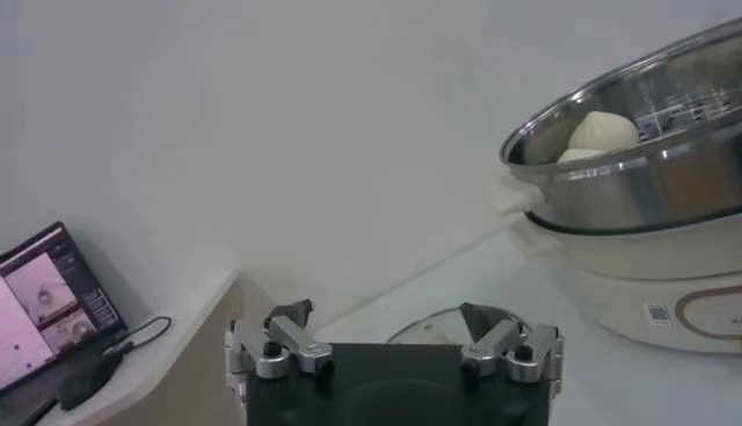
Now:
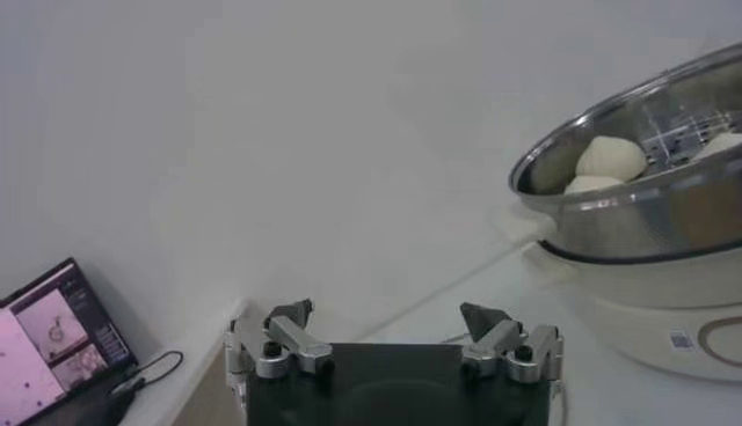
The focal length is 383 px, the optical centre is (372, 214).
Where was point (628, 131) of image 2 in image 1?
[623, 108]
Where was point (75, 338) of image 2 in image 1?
[64, 302]
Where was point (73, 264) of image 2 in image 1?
[61, 228]
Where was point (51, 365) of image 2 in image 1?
[40, 328]
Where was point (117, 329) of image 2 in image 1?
[106, 294]
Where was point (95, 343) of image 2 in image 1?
[84, 307]
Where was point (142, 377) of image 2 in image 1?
[130, 341]
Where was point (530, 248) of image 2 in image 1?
[517, 220]
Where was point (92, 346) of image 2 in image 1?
[81, 311]
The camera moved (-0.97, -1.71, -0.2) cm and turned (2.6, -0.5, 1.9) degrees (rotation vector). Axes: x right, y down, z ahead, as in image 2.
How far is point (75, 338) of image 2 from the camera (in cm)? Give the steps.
Same point in image 1: (64, 302)
Lens distortion: small
Corrected for the turn = (64, 302) rotated by (-2.6, 0.5, -1.9) degrees = (69, 330)
Parallax in y = 330 - 338 = -8 px, too small to triangulate
Depth by eye ~ 75.4 cm
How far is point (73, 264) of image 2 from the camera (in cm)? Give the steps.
Same point in image 1: (61, 228)
Lens distortion: small
Corrected for the turn = (61, 228) rotated by (-2.6, 0.5, -1.9) degrees = (66, 256)
Parallax in y = 256 - 264 = -8 px, too small to triangulate
Depth by eye ~ 73.5 cm
